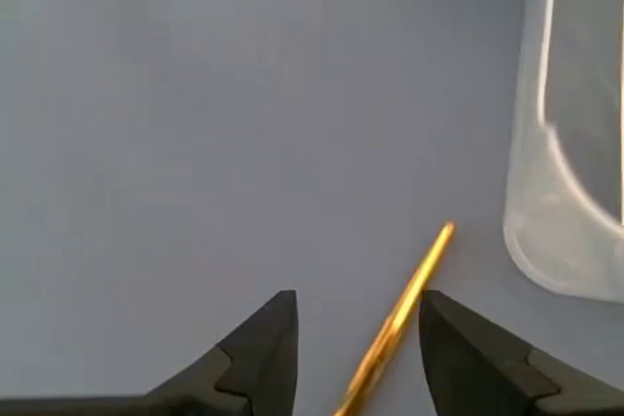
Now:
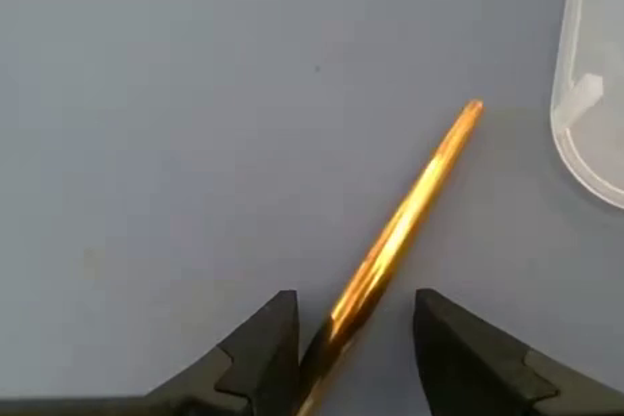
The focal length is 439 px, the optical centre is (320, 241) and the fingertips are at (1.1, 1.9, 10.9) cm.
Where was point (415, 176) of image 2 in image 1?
[410, 274]
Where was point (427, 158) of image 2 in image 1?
[420, 260]
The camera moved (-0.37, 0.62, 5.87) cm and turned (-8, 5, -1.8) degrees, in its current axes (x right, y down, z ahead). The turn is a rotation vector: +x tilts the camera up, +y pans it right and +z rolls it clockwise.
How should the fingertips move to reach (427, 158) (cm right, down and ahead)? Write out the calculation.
In image 1: (420, 260)
Lens distortion: small
With the camera's turn undone = (420, 260) rotated by (8, -5, 1.8) degrees = (381, 201)
Shift in x = 381 - 427 = -46 px
Pixels from centre = 381 - 320 = 61 px
Depth = (focal length * move right - pixels from centre * move ahead) / shift = (439 * (-0.37) - 61 * 5.87) / (-46) = (-162.43 - 358.07) / (-46) = -520.5 / (-46) = 11.3 cm
Right of the camera = (x - centre x) * depth / focal length = (427 - 320) * 11.3 / 439 = 2.8 cm
Down from the camera = (y - centre y) * depth / focal length = (158 - 241) * 11.3 / 439 = -2.1 cm
Offset = (right, down, depth) - fingertips = (2.8, -2.1, 11.3) - (1.1, 1.9, 10.9) = (1.7, -4.0, 0.4) cm
Between the fingers? no
